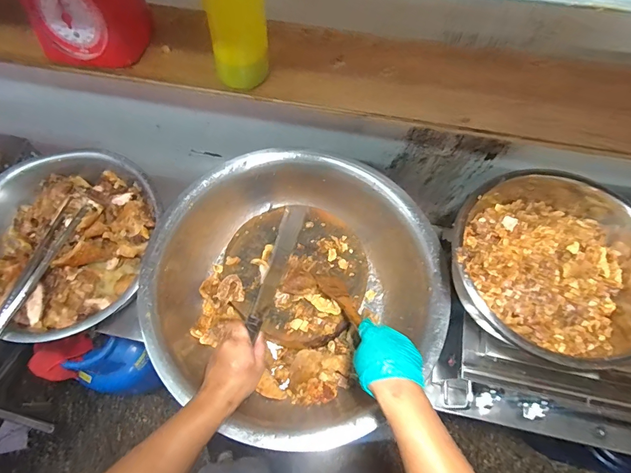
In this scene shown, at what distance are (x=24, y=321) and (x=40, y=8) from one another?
55.6 cm

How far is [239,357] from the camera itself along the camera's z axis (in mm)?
553

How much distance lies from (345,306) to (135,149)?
2.946ft

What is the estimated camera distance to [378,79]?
514 millimetres

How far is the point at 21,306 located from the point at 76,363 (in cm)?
44.6

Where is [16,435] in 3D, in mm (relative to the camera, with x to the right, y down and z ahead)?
(-1299, 867, 1498)

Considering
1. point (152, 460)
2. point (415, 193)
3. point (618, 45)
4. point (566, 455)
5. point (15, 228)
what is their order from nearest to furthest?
point (152, 460)
point (618, 45)
point (15, 228)
point (415, 193)
point (566, 455)

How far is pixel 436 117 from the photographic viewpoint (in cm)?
49.5

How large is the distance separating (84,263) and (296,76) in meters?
0.607

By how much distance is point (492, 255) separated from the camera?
64.3cm

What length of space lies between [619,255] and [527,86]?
32.8cm

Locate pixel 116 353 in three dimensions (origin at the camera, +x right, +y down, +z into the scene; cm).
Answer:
(-61.7, 36.3, 109.8)

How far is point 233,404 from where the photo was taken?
53.6 cm

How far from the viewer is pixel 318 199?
0.894 m

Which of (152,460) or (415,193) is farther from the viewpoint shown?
(415,193)

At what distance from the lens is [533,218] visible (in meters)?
0.657

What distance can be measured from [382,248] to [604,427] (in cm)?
53.0

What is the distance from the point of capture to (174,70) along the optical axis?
0.529 metres

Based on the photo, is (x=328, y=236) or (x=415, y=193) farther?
(x=415, y=193)

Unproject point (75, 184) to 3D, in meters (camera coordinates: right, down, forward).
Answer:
(-0.553, -0.119, 0.815)

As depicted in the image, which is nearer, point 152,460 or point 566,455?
point 152,460

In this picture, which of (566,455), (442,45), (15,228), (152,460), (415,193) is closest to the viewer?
(152,460)

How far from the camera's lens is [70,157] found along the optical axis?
802 mm
